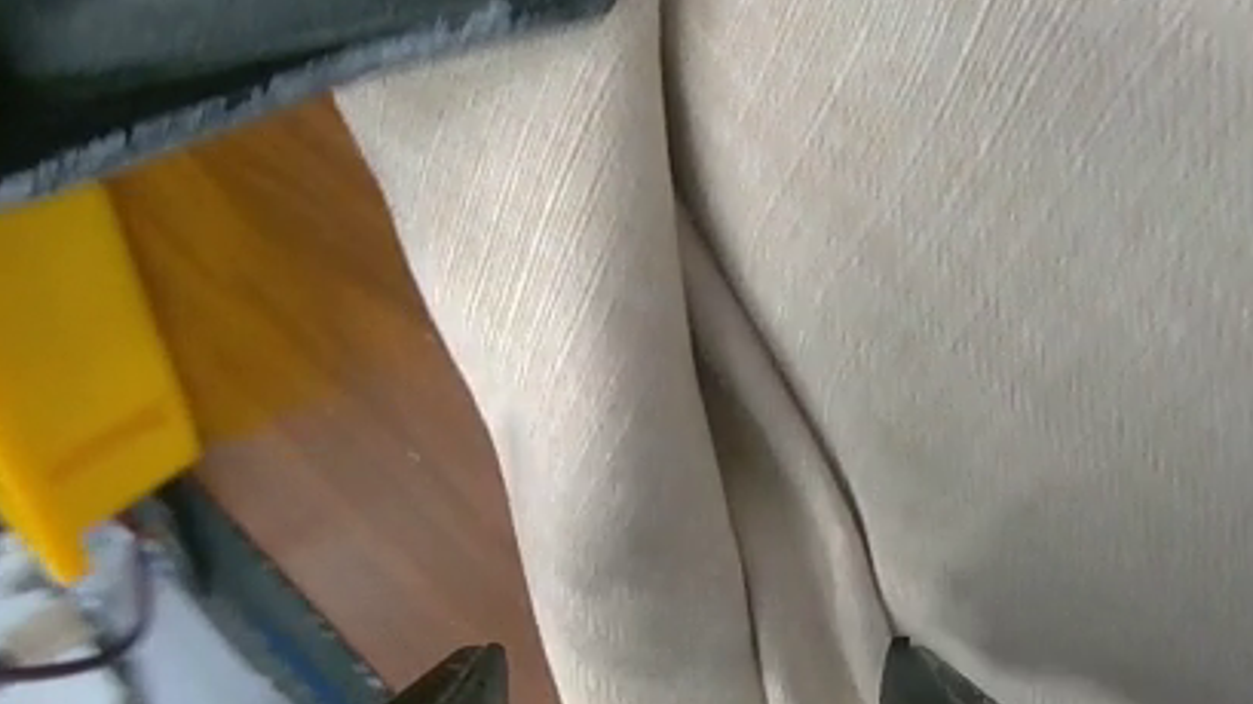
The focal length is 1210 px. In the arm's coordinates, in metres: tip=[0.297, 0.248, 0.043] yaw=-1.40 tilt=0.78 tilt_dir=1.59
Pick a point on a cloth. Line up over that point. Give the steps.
Cloth: pixel (1067, 243)
Where the gripper would land: (853, 536)
Offset right in the picture ≈ 0.021 m
Offset up in the picture ≈ 0.054 m
Picture right, in the arm's axes = (cos(yaw), sin(yaw)) = (cos(-1.40), sin(-1.40)) = (0.170, -0.985)
Picture up, in the arm's axes = (-sin(yaw), cos(yaw)) = (0.985, 0.170)
Move = offset right × picture right + offset up × picture up = 0.021 × (0.170, -0.985) + 0.054 × (0.985, 0.170) = (0.057, -0.012) m
Goal = tip + move = (0.297, 0.248) + (0.057, -0.012) = (0.354, 0.236) m
Distance to move = √(0.057² + (-0.012)²) = 0.058 m
Lined up to begin with (within 0.02 m)? 0.058 ≥ 0.02, so no
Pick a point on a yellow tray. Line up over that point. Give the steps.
Yellow tray: pixel (7, 319)
Where the gripper would land: (853, 536)
Offset right in the picture ≈ -0.251 m
Offset up in the picture ≈ -0.067 m, after correcting for the viewing angle (in raw pixels, the point is above the landing spot)
Picture right, in the arm's axes = (cos(yaw), sin(yaw)) = (cos(-1.40), sin(-1.40)) = (0.170, -0.985)
Picture up, in the arm's axes = (-sin(yaw), cos(yaw)) = (0.985, 0.170)
Move = offset right × picture right + offset up × picture up = -0.251 × (0.170, -0.985) + (-0.067) × (0.985, 0.170) = (-0.109, 0.236) m
Goal = tip + move = (0.297, 0.248) + (-0.109, 0.236) = (0.188, 0.484) m
Distance to move = √((-0.109)² + 0.236²) = 0.260 m
Lined up to begin with (within 0.02 m)? 0.260 ≥ 0.02, so no
